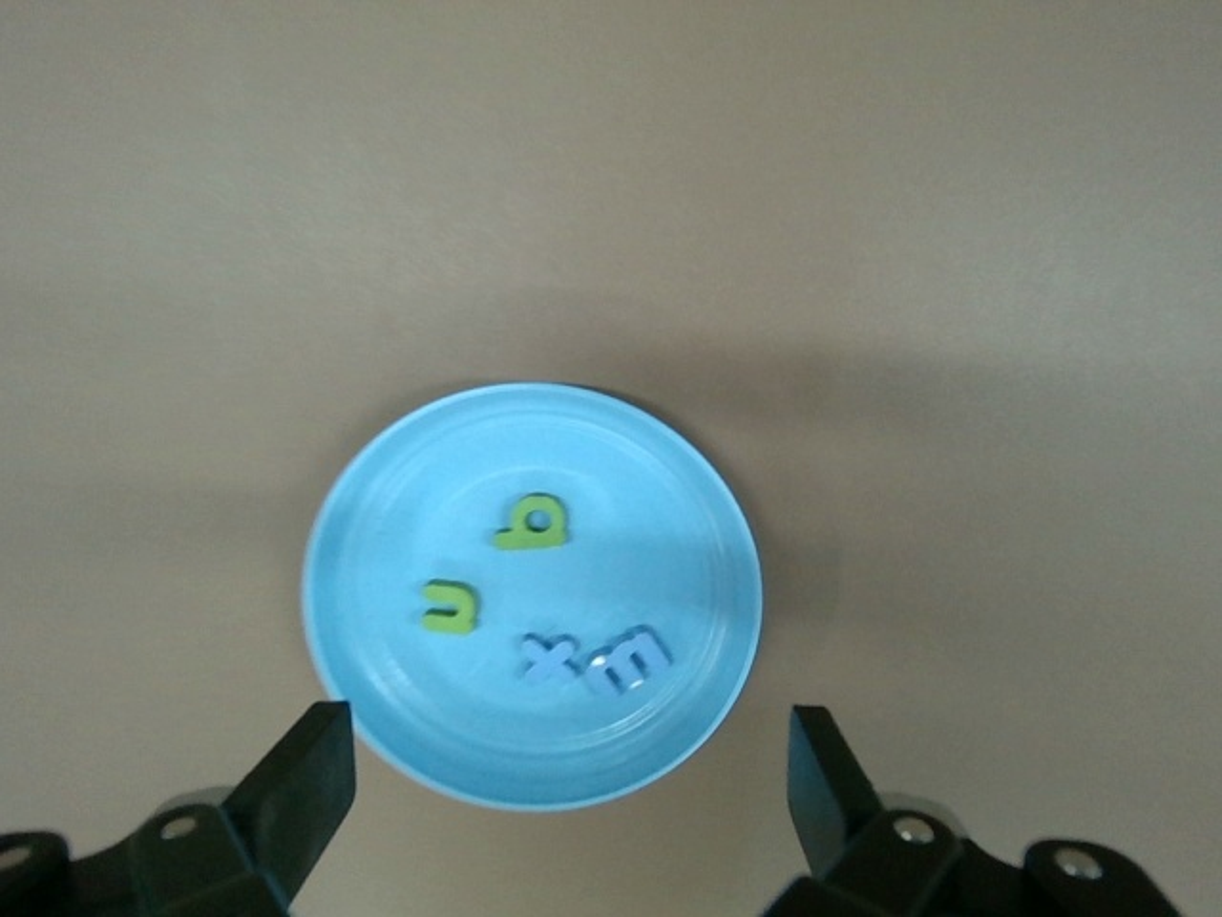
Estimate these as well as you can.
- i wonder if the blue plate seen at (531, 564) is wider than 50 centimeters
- No
